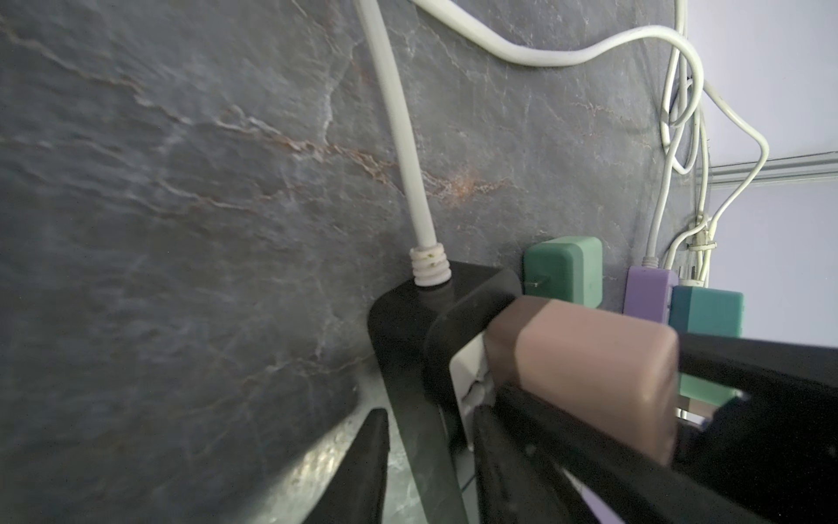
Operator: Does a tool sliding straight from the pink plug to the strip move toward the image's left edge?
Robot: yes
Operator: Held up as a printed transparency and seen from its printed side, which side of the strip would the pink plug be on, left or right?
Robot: right
